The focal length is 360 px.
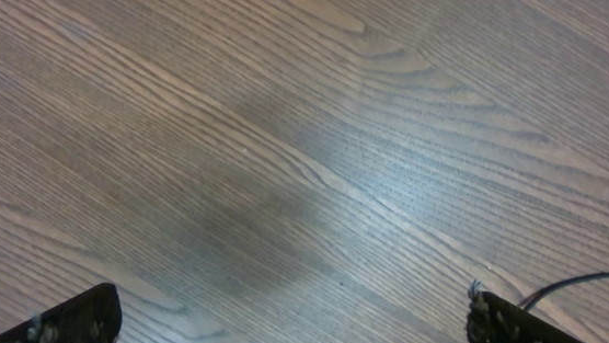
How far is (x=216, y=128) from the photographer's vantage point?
302 mm

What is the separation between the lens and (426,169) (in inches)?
12.04

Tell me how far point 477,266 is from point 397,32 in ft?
0.699

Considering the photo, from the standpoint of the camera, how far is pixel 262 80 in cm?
30.5

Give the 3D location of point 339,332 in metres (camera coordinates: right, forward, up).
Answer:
(0.029, 0.299, -0.137)

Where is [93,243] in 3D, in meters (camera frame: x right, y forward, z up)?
(-0.179, 0.297, -0.061)

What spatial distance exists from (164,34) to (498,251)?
0.342 meters

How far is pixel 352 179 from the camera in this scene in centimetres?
30.4

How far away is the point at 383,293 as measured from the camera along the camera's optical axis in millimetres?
301

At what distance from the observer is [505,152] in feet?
1.012

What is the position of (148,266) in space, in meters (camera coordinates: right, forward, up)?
(-0.132, 0.297, -0.081)

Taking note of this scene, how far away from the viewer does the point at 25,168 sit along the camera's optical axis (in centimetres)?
29.7

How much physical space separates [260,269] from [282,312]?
4.2 cm

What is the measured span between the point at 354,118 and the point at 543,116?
0.166 m

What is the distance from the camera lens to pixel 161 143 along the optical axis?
0.301 meters

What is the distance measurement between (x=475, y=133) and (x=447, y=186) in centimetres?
5.3

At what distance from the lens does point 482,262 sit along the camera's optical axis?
30.5 centimetres

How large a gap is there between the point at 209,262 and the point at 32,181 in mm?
166
